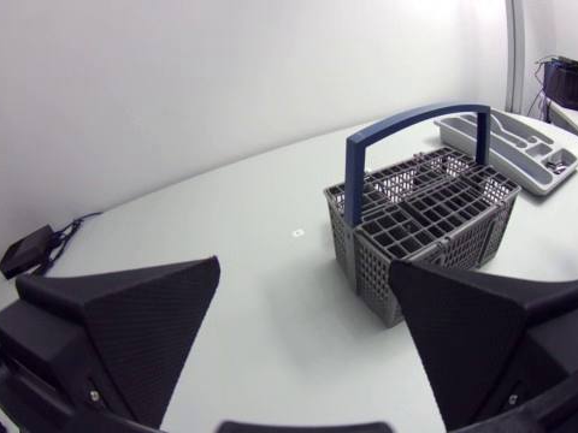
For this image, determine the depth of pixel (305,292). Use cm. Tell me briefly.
It's about 35.9 cm away.
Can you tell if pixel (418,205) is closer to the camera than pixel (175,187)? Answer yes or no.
yes
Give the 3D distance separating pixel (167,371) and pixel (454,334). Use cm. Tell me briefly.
They're about 8.3 cm apart.
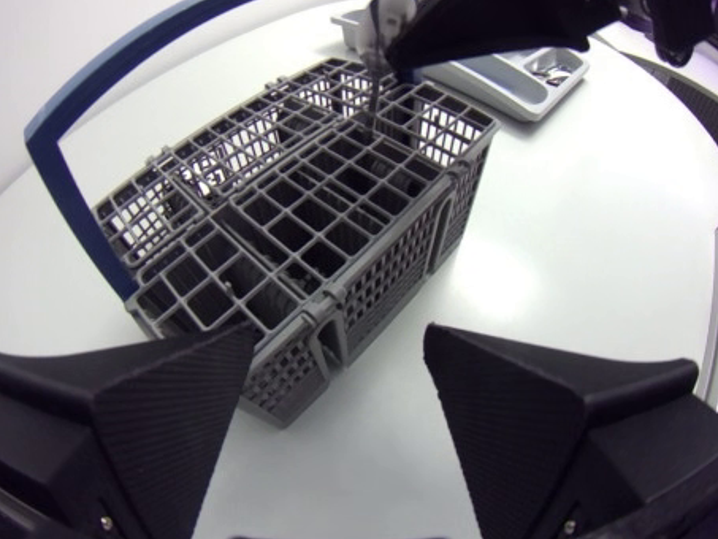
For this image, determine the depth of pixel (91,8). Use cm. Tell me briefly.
It's about 33.8 cm away.
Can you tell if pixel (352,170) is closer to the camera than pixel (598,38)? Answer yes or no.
yes
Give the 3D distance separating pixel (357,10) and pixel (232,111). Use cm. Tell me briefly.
They're about 43.9 cm apart.
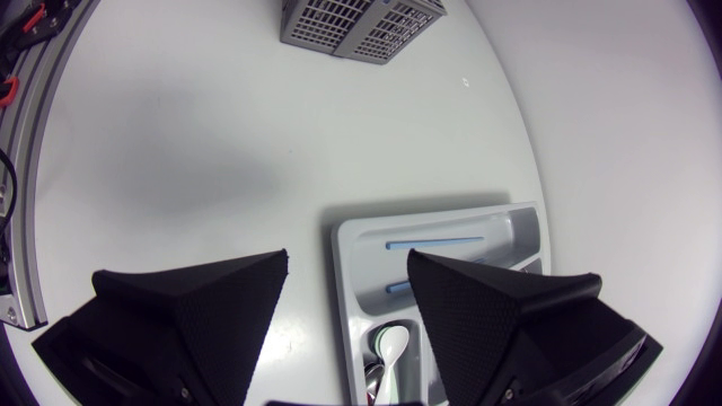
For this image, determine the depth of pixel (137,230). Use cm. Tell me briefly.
It's about 14.7 cm away.
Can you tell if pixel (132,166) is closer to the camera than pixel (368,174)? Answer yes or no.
yes
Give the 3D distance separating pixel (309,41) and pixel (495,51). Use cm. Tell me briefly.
They're about 63.5 cm apart.
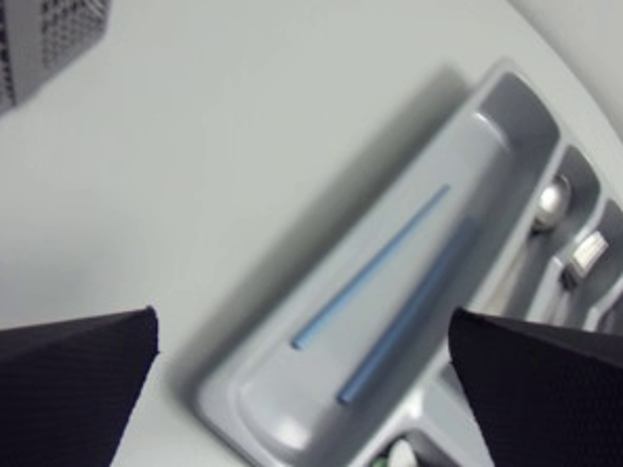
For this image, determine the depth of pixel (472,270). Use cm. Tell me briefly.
It's about 30.7 cm away.
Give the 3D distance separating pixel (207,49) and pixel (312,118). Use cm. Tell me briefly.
They're about 8.9 cm apart.
